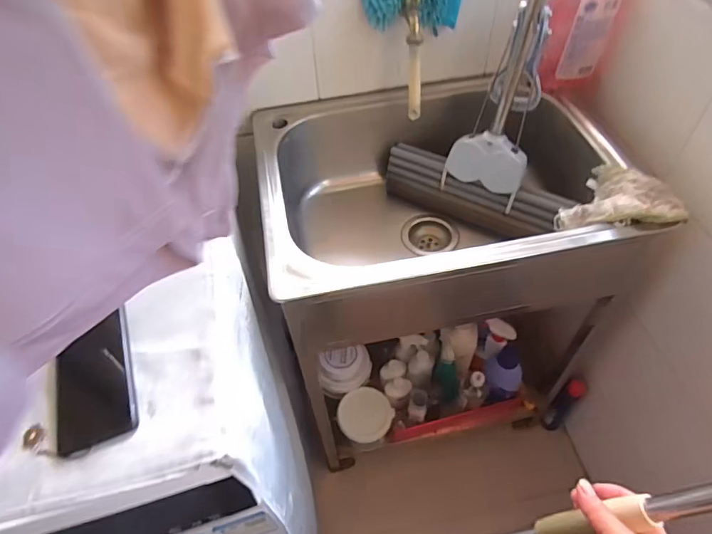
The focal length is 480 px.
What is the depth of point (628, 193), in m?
0.69
